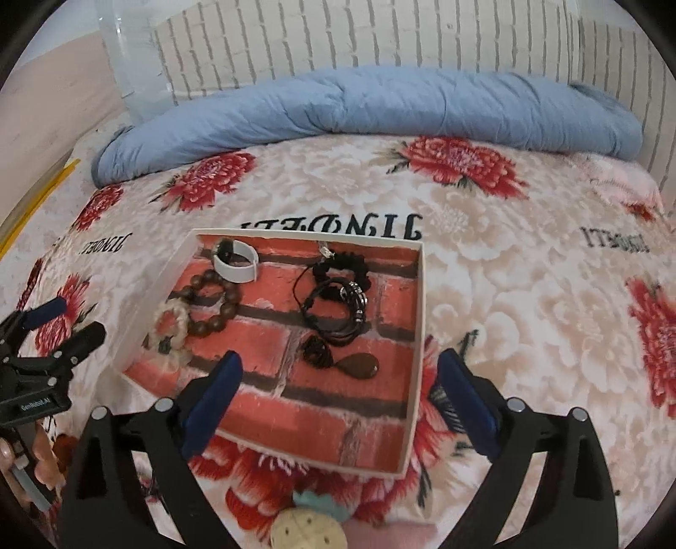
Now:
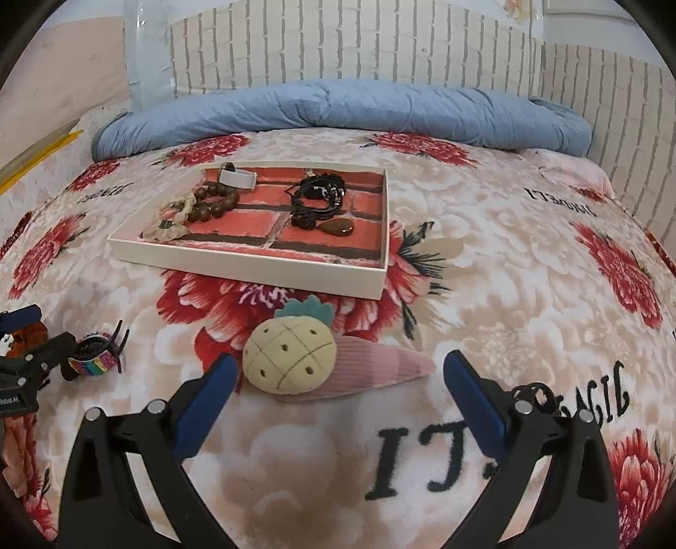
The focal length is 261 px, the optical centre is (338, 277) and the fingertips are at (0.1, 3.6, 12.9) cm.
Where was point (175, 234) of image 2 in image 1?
[178, 362]
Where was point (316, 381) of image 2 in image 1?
out of view
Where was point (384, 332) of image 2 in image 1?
[397, 503]
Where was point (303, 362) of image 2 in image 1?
out of view
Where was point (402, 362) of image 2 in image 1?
[409, 537]
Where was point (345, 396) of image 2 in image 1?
out of view
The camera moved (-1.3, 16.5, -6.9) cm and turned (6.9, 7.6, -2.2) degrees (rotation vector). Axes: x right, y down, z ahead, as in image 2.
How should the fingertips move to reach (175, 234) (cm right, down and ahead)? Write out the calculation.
Match in image 1: (178, 362)
Lens distortion: too large to triangulate
Depth by eye ≈ 26.5 cm
Right of the camera ≈ -19.5 cm
Down from the camera ≈ -5.2 cm
From the fingertips = (right, down, depth) − fingertips = (-19.5, -5.2, 26.5) − (0.1, 3.6, 12.9) = (-19.6, -8.8, 13.6) cm
Would closing now pinch that exact spot? no
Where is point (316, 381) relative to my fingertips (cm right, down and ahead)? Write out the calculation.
Match in image 1: out of view, so can't triangulate
Depth by eye ≈ 13.8 cm
Right of the camera ≈ -1.3 cm
Down from the camera ≈ 5.8 cm
From the fingertips = (right, down, depth) − fingertips = (-1.3, 5.8, 13.8) − (0.1, 3.6, 12.9) = (-1.4, 2.2, 0.9) cm
Would closing now pinch that exact spot? no
